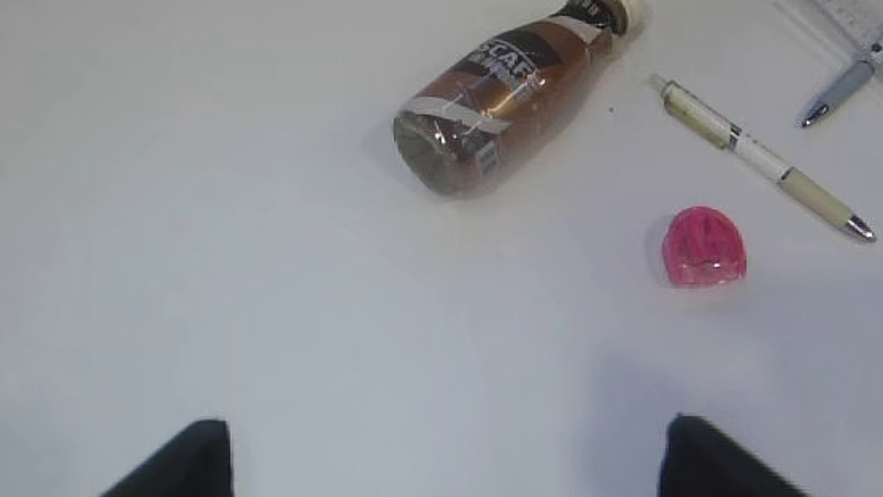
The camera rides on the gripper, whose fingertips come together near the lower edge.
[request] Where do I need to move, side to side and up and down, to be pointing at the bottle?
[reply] 3.2 cm to the right, 1.4 cm up.
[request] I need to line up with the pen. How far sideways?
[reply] 17.6 cm to the right.
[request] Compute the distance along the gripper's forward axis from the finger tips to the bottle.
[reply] 30.8 cm.
